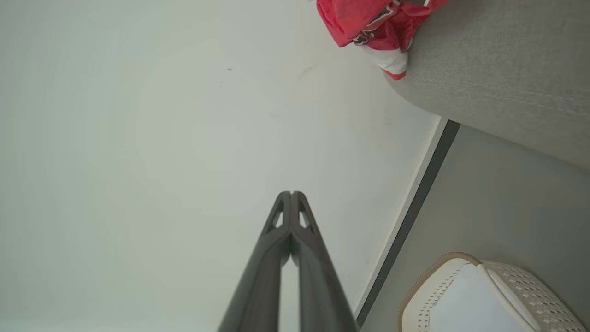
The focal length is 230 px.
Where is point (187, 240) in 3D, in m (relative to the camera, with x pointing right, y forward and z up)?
(-0.318, 0.676, -0.172)

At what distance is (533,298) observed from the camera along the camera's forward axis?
310mm

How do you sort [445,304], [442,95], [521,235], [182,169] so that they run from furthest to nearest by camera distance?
[182,169], [445,304], [521,235], [442,95]

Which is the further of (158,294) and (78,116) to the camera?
(158,294)

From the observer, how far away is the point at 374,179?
630mm

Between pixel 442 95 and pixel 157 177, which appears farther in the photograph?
pixel 157 177

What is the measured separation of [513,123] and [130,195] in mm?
758

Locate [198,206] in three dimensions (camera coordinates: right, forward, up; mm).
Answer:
(-265, 627, -63)

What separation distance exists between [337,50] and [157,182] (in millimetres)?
544

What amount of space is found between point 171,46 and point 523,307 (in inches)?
29.46

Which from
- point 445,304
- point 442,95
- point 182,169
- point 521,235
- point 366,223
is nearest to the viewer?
point 442,95

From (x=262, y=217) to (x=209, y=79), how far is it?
1.250 feet

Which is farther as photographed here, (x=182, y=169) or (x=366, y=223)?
(x=366, y=223)

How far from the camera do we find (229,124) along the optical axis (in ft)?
1.753

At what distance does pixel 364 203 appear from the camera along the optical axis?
663 mm

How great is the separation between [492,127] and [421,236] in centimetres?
53.7

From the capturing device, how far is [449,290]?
0.453m

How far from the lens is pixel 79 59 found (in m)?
0.448

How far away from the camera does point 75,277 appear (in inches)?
27.66

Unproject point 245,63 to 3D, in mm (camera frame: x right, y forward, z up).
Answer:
(-102, 480, 259)

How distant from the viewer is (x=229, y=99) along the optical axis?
1.673 feet

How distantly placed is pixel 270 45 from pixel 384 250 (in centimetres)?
68.3

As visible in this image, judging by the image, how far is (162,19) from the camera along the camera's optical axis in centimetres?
43.2
